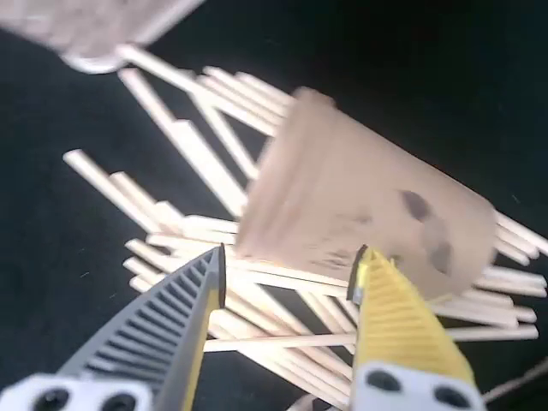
Relative to the camera, point (x=315, y=278) sits at a depth of 0.209 metres.
The actual distance between point (x=147, y=63) and point (x=315, y=278) is close to 0.141 metres.
The z-distance from the camera to point (x=507, y=289) is 0.208 metres.
The distance separating point (x=341, y=95) and point (x=202, y=105) is roughly 0.071 metres.
Measured from the camera, point (x=26, y=199) is 0.215 metres away.
